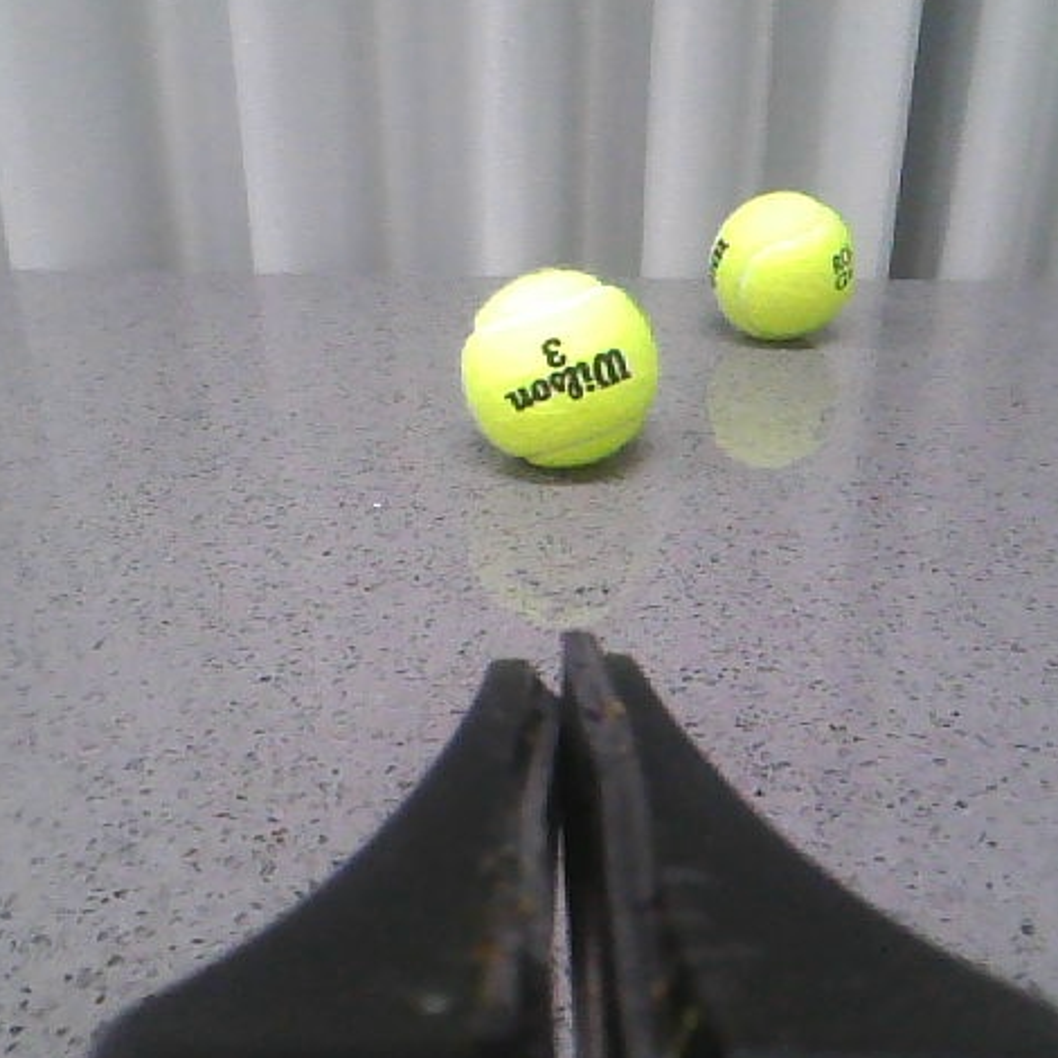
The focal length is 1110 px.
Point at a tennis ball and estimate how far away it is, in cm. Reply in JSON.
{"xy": [782, 257], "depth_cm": 46.6}
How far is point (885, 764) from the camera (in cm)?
23.8
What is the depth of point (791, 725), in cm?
25.0
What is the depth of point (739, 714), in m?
0.253
